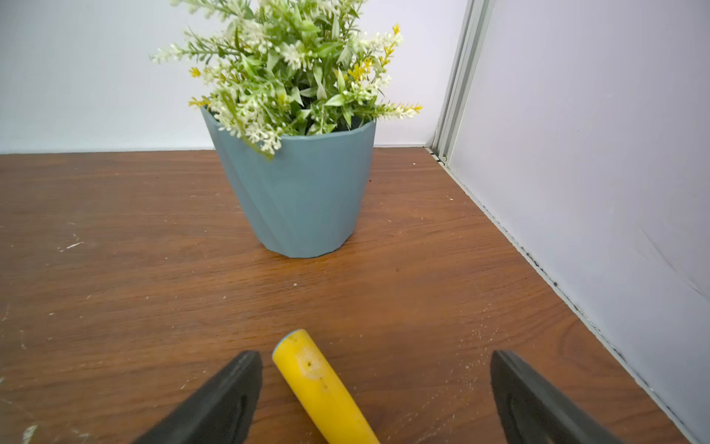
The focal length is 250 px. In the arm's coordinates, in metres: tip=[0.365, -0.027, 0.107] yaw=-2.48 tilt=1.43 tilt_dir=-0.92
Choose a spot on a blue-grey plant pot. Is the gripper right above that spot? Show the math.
Blue-grey plant pot: at (300, 200)
Going straight down, the gripper lands at: (356, 434)
Error right in the image ≈ -0.051 m
Error up in the image ≈ 0.118 m
Image right, in the arm's axes = (cos(yaw), sin(yaw)) = (cos(-2.48), sin(-2.48)) = (-0.789, -0.614)
Image up, in the arm's axes = (-sin(yaw), cos(yaw)) = (0.614, -0.789)
Move = error right * image right + error up * image up = -0.051 * (-0.789, -0.614) + 0.118 * (0.614, -0.789) = (0.113, -0.062) m
Target = tip + move = (0.365, -0.027) + (0.113, -0.062) = (0.478, -0.089) m
Distance to move = sqrt(0.113^2 + (-0.062)^2) = 0.129 m
Lined up (within 0.02 m)? 0.129 >= 0.02, so no
